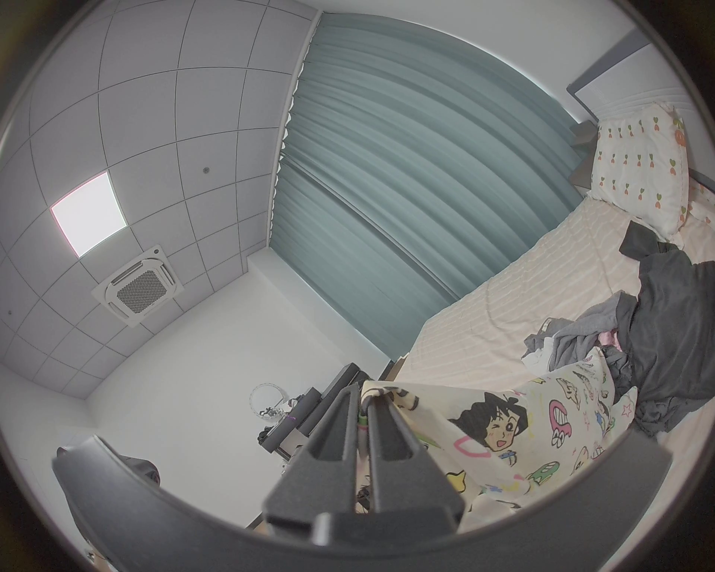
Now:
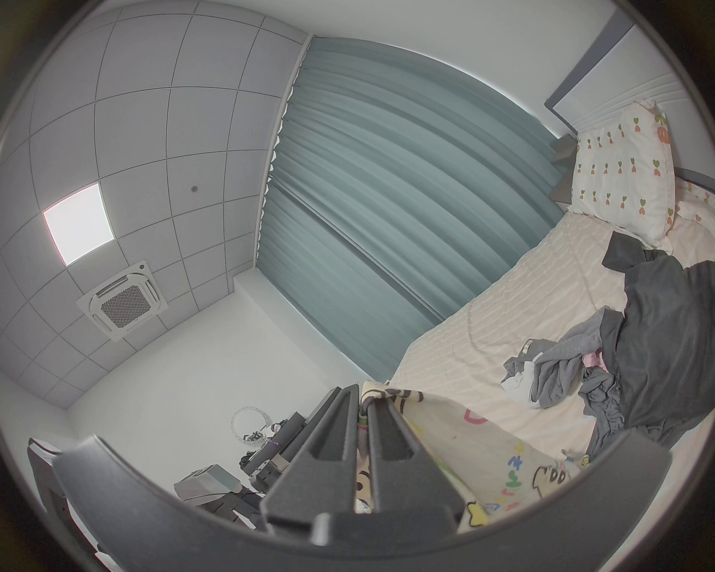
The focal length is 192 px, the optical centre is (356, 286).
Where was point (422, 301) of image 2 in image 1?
[438, 279]
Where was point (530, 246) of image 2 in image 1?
[548, 228]
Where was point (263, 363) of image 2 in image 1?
[279, 341]
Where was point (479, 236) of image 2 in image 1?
[498, 215]
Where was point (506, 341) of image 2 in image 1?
[525, 319]
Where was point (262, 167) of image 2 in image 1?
[273, 145]
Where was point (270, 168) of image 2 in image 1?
[282, 146]
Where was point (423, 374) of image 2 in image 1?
[440, 350]
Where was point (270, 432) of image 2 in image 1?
[288, 407]
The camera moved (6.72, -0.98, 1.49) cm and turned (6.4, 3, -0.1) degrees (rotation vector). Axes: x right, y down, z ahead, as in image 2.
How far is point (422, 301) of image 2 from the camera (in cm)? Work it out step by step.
Same point in image 1: (438, 279)
Lens distortion: small
Corrected for the turn = (438, 279) rotated by (-6.4, -3, 0.1) degrees = (427, 301)
Parallax in x = 427 - 422 = 5 px, too small to triangulate
Estimated depth ≈ 175.4 cm
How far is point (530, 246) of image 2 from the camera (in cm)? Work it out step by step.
Same point in image 1: (548, 228)
Lens distortion: too large to triangulate
Estimated depth ≈ 105.5 cm
